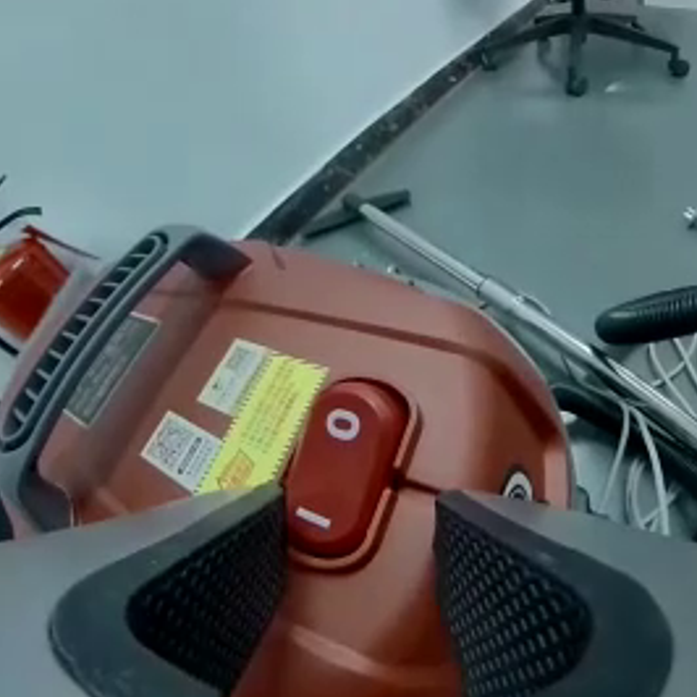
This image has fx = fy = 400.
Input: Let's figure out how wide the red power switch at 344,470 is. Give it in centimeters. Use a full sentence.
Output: Edge to edge, the red power switch at 344,470 spans 3.4 cm.
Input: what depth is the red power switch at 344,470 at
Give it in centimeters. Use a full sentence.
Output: From the lens, the red power switch at 344,470 is about 12.3 cm away.
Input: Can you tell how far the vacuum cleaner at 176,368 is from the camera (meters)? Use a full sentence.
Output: Measured from the camera, the vacuum cleaner at 176,368 is 0.151 m away.
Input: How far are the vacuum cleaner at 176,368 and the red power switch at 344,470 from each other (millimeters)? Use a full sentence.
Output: The direct distance between the vacuum cleaner at 176,368 and the red power switch at 344,470 works out to 80 mm.
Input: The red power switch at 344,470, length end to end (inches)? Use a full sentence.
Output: The physical length of the red power switch at 344,470 comes to roughly 2.3 in.
